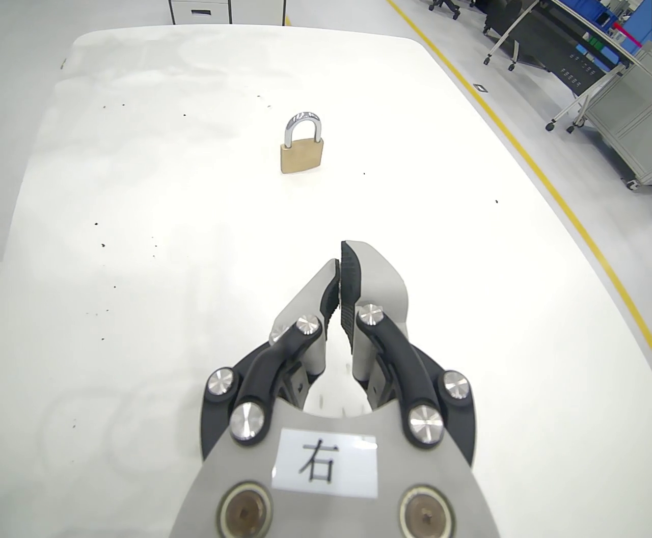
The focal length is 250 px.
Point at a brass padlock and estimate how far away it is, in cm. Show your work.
Position in the image: (299, 156)
Opposite edges: (302, 112), (302, 170)
Span in pixels = 170 - 112 = 58 px
Real span ~ 5.9 cm
Distance from the camera = focal length * real span / span in pixels = 250 * 5.9 / 58 = 25.4 cm
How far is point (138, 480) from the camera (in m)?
0.134
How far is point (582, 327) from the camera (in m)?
0.229
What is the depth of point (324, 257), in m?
0.221
